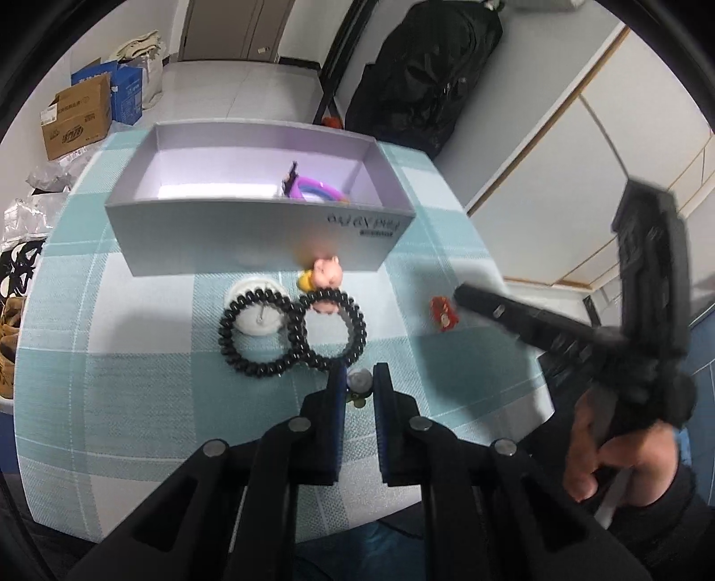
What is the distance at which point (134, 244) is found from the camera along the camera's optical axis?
11.5cm

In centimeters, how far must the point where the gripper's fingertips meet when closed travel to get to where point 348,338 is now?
4.8

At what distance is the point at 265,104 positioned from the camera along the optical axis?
110.6 cm

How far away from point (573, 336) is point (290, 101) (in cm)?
167.4

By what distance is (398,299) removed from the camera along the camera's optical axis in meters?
0.207

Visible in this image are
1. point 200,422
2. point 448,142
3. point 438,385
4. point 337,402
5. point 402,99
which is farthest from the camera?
point 448,142

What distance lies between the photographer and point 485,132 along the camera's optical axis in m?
0.401

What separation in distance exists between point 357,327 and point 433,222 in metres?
0.167

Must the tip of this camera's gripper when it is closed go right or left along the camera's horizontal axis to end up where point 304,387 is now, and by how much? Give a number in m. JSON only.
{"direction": "left", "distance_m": 0.030}

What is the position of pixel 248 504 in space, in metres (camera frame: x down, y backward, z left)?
(0.045, -0.046, 0.025)

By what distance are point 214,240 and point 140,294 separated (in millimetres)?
64

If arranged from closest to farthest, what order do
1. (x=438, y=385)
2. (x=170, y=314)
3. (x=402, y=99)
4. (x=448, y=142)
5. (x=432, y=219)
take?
(x=170, y=314) < (x=438, y=385) < (x=432, y=219) < (x=402, y=99) < (x=448, y=142)

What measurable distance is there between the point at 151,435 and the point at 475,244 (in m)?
0.333

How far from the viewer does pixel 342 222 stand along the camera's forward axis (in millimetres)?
153

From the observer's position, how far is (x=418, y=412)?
8.7 centimetres

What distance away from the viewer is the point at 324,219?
147 millimetres

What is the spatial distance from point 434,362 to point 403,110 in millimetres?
471

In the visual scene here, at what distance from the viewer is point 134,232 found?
108 mm

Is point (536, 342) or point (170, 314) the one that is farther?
point (170, 314)

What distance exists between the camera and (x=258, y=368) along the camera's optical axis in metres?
0.138

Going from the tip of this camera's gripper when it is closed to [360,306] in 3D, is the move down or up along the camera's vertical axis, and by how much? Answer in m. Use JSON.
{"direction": "up", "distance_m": 0.033}

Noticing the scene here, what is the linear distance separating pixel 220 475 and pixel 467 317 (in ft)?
0.712

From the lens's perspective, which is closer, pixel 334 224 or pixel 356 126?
pixel 334 224

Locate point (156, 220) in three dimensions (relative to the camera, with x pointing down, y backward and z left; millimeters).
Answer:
(-43, -109, 103)

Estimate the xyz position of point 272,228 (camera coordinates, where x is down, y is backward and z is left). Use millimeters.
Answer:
(-42, -142, 47)

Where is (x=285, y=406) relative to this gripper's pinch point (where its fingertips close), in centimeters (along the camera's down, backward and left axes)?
(2.1, -0.9, 3.9)

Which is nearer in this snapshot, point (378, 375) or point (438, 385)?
point (378, 375)
